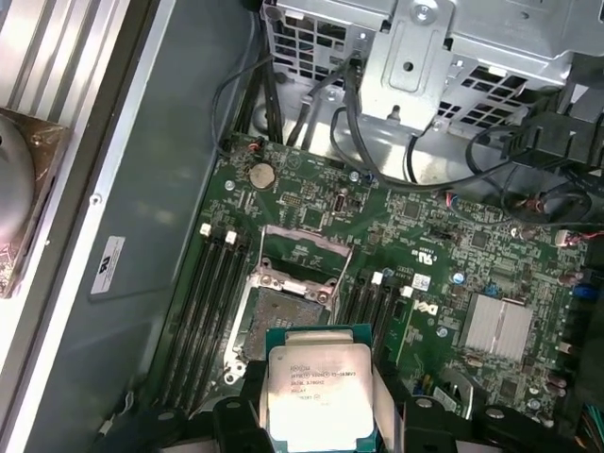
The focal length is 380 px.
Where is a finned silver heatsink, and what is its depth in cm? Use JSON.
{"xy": [497, 325], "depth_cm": 28.1}
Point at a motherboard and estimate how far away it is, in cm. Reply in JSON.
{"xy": [481, 294], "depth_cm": 28.9}
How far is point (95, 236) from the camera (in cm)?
15.3
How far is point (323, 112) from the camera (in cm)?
32.1
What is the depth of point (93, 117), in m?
0.155
